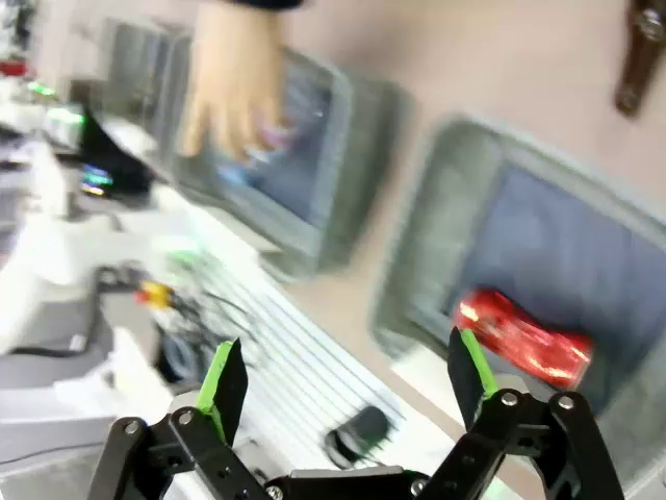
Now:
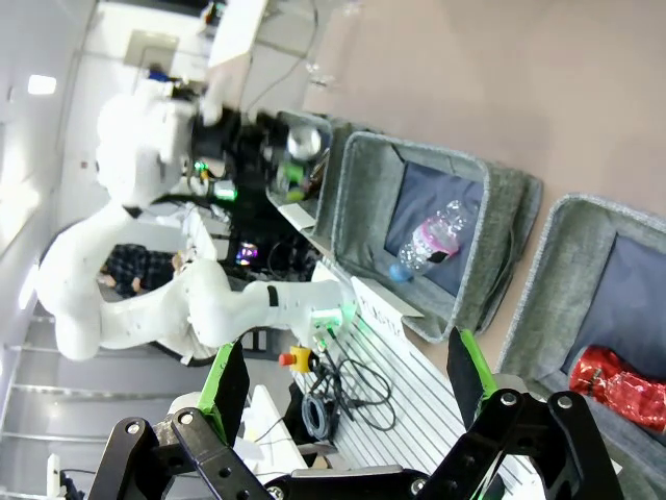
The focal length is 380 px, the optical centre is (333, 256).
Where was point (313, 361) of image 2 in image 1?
[170, 297]
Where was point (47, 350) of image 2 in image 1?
out of view
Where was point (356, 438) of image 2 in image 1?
hidden
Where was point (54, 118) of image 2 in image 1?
out of view
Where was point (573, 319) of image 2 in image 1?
[455, 257]
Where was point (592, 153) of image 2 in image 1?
[481, 70]
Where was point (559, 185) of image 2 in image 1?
[434, 100]
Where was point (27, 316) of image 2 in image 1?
out of view
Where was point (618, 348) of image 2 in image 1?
[509, 290]
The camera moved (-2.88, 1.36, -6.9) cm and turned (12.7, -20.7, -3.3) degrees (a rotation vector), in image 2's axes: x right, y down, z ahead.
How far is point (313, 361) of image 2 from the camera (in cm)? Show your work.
Match in image 1: (170, 297)
Lens distortion: too large to triangulate
Depth by eye ≈ 107.4 cm
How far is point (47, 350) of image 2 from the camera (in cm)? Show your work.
Match in image 1: out of view, so can't triangulate
Depth by eye ≈ 286.4 cm
